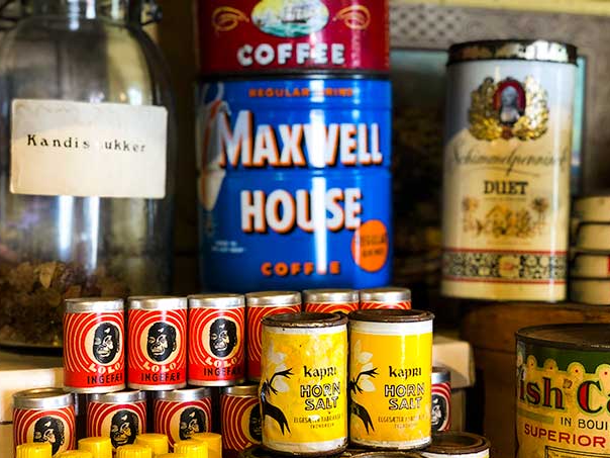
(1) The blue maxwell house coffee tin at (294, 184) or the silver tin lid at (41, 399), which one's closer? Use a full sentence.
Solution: Looking at the silver tin lid at (41, 399) and the blue maxwell house coffee tin at (294, 184), what sits nearer the lens is the silver tin lid.
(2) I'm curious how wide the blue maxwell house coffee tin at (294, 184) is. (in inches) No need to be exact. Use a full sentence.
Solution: In reality, the blue maxwell house coffee tin at (294, 184) is 5in wide.
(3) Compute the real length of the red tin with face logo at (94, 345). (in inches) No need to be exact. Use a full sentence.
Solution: The longest measurement of the red tin with face logo at (94, 345) is around 2in.
